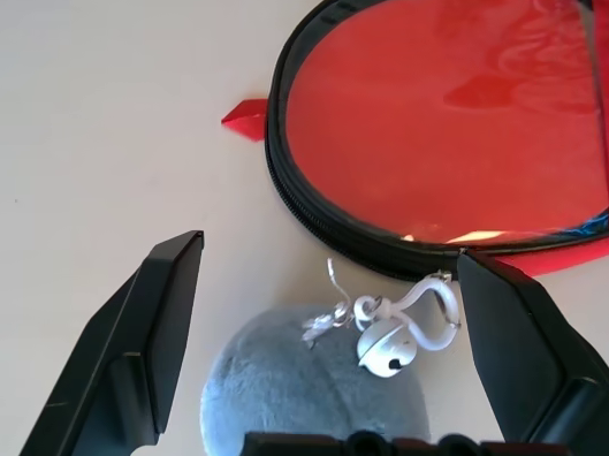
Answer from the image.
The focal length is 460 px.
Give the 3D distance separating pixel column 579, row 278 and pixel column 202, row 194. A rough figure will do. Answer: That's roughly 18cm.
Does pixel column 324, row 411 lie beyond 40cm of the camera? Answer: no
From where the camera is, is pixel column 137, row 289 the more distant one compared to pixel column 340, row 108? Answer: no
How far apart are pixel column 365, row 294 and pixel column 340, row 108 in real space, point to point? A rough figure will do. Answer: Estimated: 9cm.
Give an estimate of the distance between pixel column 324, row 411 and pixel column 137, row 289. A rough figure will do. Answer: approx 9cm
